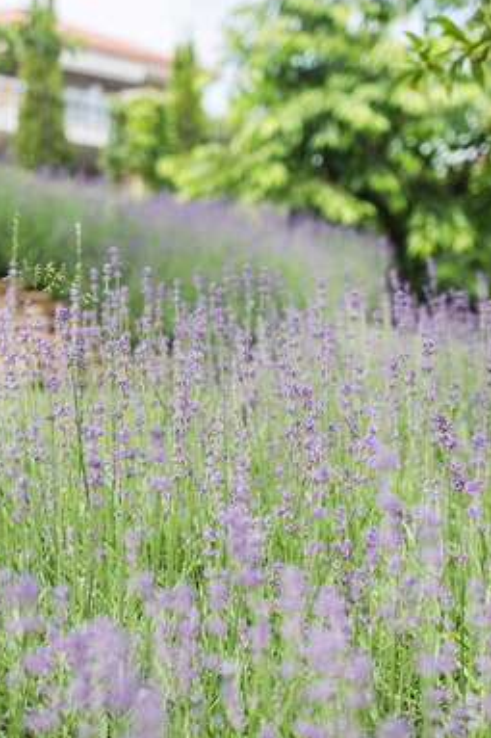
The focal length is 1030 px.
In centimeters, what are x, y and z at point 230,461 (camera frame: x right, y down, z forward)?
(-4, 23, 259)

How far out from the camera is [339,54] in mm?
10995

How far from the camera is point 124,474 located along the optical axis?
2457mm

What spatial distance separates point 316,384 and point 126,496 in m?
1.01

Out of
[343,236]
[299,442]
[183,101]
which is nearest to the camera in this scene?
[299,442]

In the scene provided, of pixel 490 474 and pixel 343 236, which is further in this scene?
pixel 343 236

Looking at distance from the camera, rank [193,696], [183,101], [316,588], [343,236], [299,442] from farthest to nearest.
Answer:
[183,101]
[343,236]
[299,442]
[316,588]
[193,696]

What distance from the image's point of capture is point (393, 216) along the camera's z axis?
1146 cm

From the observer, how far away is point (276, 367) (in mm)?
3217

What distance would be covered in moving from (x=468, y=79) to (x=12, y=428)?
8266 millimetres

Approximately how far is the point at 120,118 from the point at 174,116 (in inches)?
114

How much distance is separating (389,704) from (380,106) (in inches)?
382

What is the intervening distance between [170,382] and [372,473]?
0.97 meters

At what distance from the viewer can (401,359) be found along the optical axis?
9.77 ft

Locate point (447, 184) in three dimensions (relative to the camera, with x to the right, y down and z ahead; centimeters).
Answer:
(219, -200, 1134)

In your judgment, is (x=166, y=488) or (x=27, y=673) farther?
(x=166, y=488)

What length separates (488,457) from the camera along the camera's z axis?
2606 mm

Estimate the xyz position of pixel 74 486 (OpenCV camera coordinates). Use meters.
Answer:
(-0.40, 0.27, 2.36)

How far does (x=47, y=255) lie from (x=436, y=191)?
6.16 meters

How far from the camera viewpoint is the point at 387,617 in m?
1.74

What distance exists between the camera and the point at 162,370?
2.91 metres

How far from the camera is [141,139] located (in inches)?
826

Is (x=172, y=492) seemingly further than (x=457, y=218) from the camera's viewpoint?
No
